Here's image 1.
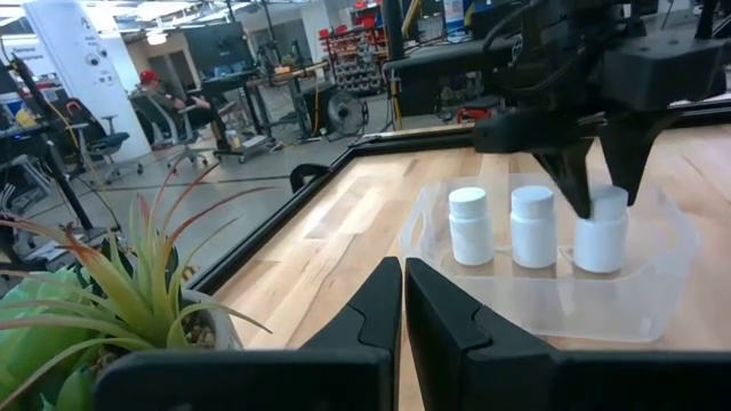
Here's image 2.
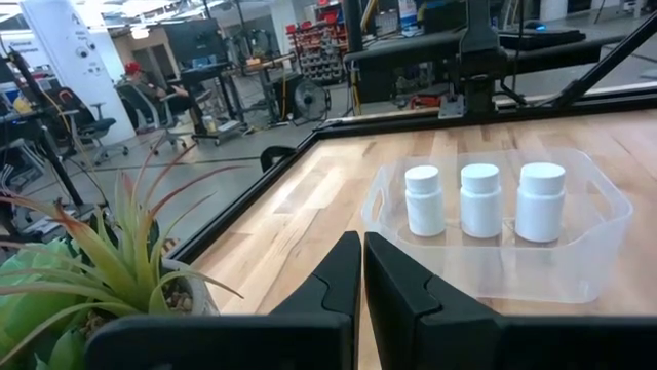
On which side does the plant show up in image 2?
Left
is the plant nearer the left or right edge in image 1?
Left
